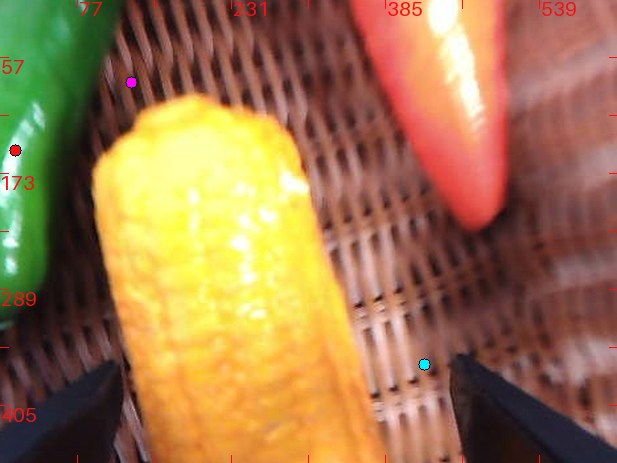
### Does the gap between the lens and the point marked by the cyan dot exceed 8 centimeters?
yes

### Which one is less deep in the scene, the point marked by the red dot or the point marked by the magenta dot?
the point marked by the red dot

